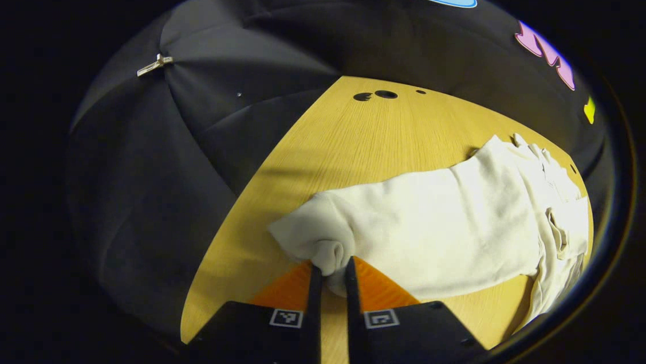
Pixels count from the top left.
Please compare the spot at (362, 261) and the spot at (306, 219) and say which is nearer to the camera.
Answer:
spot at (362, 261)
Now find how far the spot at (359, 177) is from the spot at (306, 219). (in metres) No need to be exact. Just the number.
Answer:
0.09
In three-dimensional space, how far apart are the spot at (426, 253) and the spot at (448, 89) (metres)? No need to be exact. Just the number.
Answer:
0.53
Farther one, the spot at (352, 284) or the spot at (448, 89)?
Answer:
spot at (448, 89)
